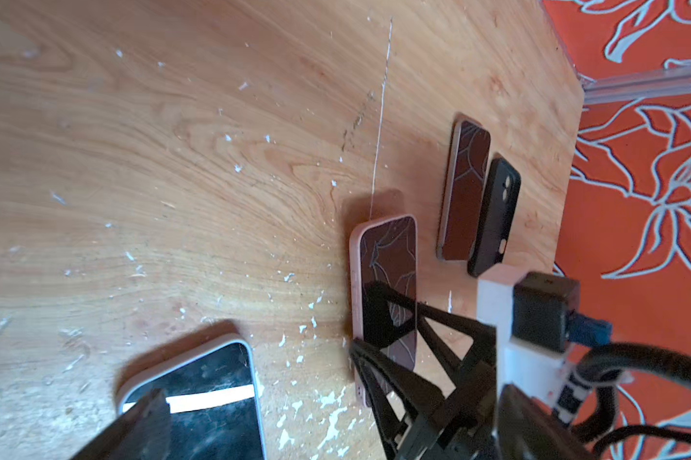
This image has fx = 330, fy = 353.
Along the tool axis, the bare phone seen at (384,239) sits beyond the tool tip by 7in.
Lining my fingers up with the dark phone case seen at (497,213) takes a sideways move of 9in to the right.
Relative to the gripper, the bare phone seen at (384,239) is on the right.
Only counting the approach direction, the dark phone case seen at (497,213) is forward of the fingertip plane by 13in.
